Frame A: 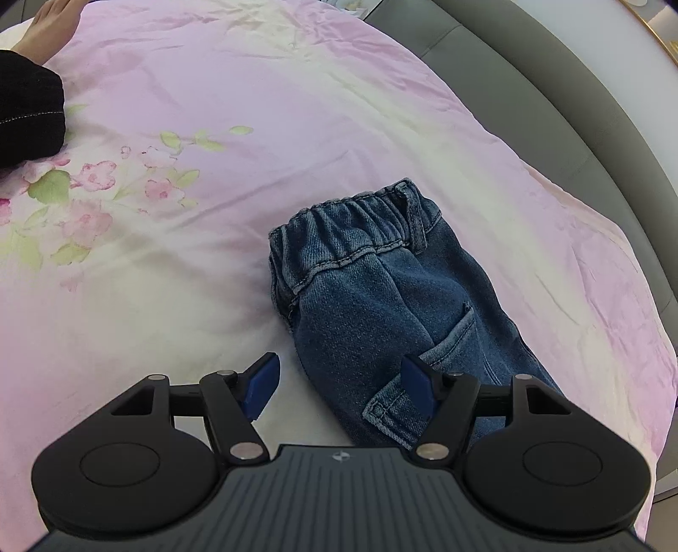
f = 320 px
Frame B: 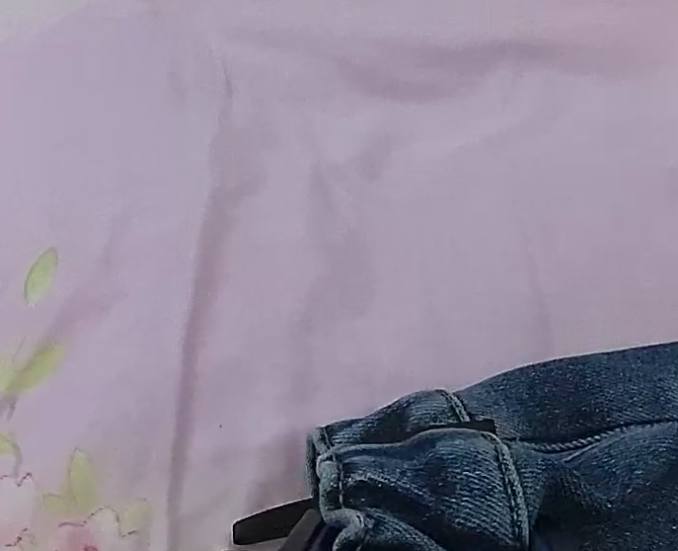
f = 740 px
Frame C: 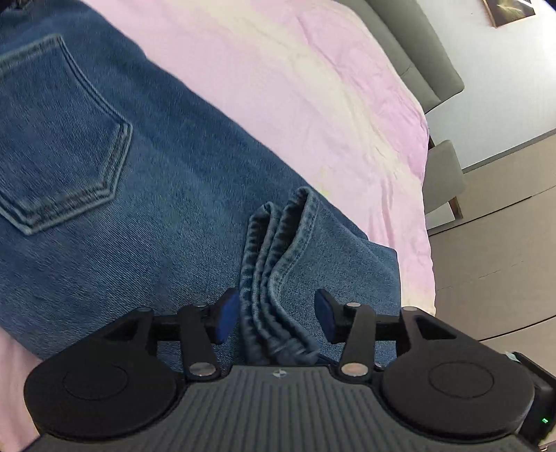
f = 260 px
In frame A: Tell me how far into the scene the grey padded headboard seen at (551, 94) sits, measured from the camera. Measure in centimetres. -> about 71.4 cm
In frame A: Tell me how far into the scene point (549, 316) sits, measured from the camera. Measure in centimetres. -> about 38.3 cm
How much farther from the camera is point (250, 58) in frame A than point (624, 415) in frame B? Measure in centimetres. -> 16.9 cm
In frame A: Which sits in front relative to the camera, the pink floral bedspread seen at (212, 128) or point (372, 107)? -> the pink floral bedspread seen at (212, 128)
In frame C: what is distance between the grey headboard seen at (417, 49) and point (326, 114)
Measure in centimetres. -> about 99.1 cm
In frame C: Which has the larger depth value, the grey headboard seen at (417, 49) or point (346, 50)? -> the grey headboard seen at (417, 49)
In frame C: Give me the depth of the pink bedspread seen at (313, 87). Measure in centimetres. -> about 44.8 cm
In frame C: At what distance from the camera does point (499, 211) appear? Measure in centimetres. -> about 139.3 cm
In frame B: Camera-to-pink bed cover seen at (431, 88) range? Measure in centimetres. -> about 27.2 cm
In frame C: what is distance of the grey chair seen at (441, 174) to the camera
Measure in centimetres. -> about 121.8 cm
